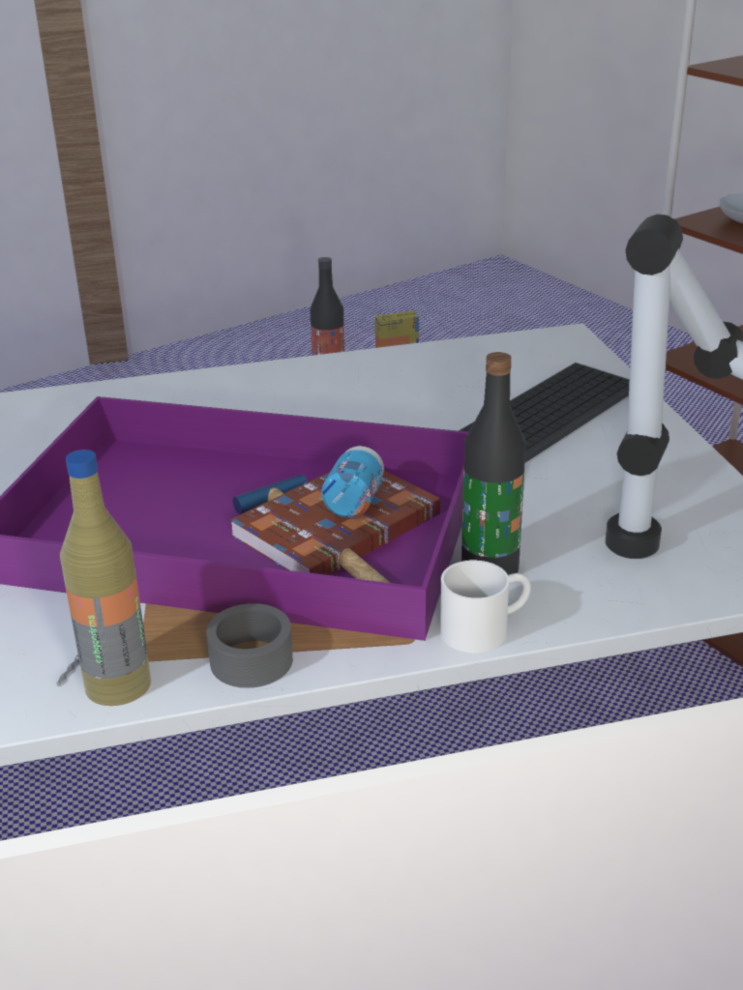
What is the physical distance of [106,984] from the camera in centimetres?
109.1

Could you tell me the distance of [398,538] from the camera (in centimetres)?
161.5

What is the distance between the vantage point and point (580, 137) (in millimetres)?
4157

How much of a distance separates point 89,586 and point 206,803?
12.53 inches

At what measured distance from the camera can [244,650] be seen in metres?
1.34

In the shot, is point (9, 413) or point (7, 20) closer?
point (9, 413)

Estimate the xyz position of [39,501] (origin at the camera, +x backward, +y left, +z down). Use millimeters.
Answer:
(-1686, 473, 9)

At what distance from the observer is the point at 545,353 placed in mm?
2135

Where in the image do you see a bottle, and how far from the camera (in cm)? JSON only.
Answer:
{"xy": [493, 475], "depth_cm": 144.5}

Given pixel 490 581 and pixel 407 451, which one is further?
pixel 407 451

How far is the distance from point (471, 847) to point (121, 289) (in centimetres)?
302.5

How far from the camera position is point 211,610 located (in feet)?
4.86

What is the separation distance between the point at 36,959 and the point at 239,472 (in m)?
0.86

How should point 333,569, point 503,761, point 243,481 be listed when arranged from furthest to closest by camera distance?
point 243,481, point 333,569, point 503,761

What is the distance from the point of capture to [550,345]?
2163 mm

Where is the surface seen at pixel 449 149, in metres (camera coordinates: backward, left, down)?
(-4.348, -0.286, -1.269)

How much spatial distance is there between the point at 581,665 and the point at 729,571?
102.2cm

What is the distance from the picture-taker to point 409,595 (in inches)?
55.03
